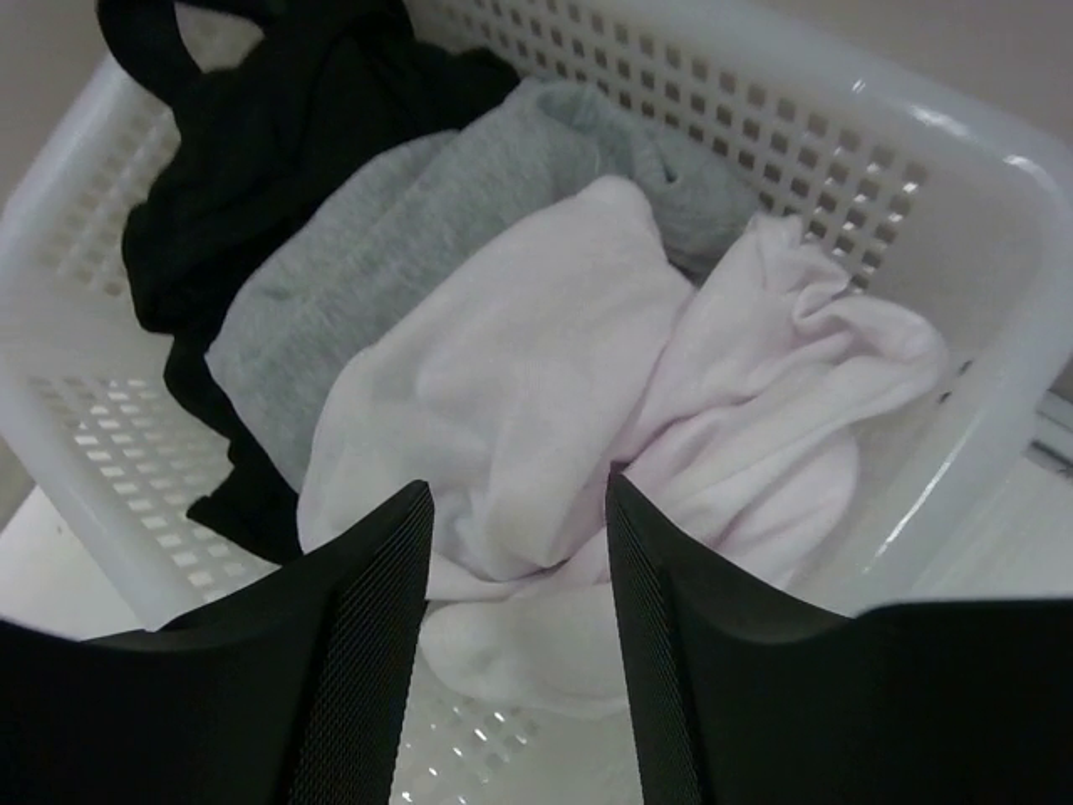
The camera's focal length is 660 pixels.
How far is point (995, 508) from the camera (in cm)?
24.0
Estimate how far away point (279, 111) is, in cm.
25.8
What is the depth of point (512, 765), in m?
0.274
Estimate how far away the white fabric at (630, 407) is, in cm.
19.9
